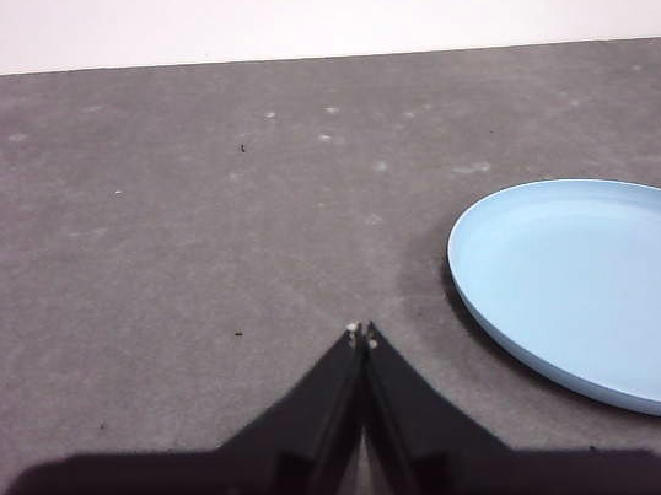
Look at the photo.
The point at 32,198 is how far from the camera? Tell me briefly.
Maybe 42.9 centimetres.
Depth of the point at 157,189 minus depth of the point at 53,393? Tell me briefly.
16.3 centimetres, approximately.
Depth to the point at 494,415, please. Tell me briefly.
Roughly 25.0 centimetres from the viewpoint.
Is the point at 22,188 located more distant from the camera compared to the point at 171,446? True or false?
True
How far into the scene is the point at 232,304, counting from the camera? Tell me briefly.
Looks like 32.1 centimetres.
